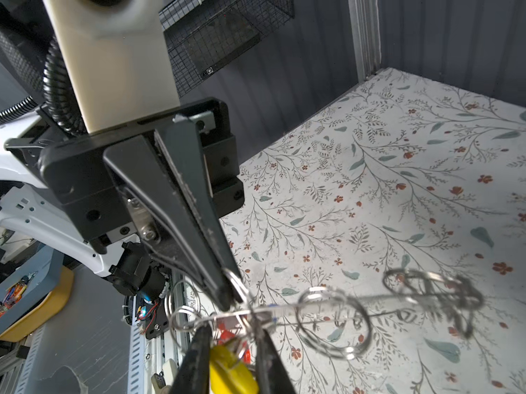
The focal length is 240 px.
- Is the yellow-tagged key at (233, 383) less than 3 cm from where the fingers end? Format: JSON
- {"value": true}
